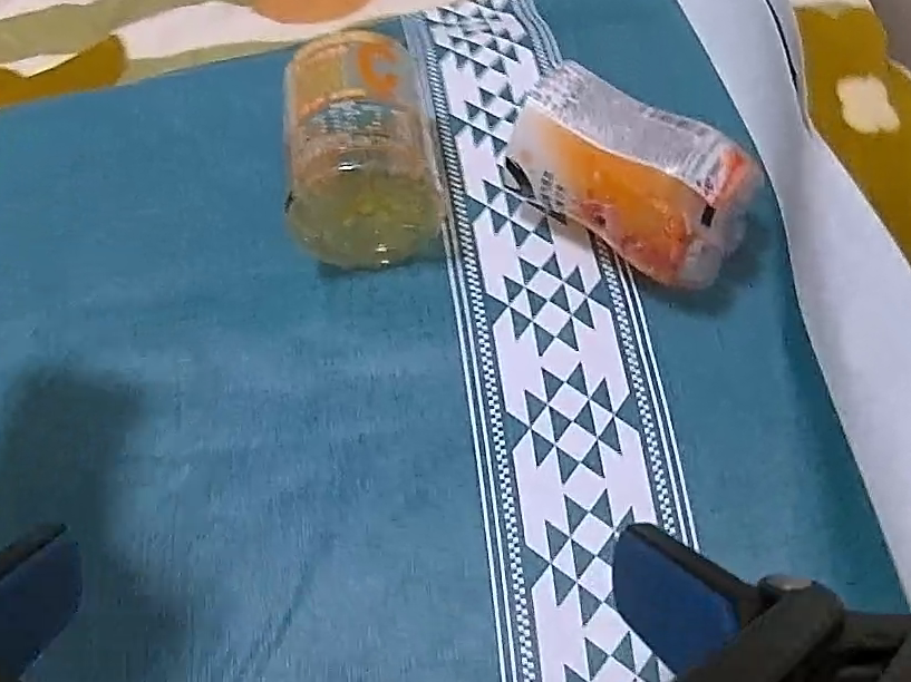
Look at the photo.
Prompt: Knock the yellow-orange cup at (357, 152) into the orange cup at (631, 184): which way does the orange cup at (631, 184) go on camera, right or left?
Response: Right

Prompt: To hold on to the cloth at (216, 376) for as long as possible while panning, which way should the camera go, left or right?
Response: Left

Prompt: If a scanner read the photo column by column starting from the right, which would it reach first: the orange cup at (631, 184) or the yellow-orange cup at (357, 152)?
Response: The orange cup

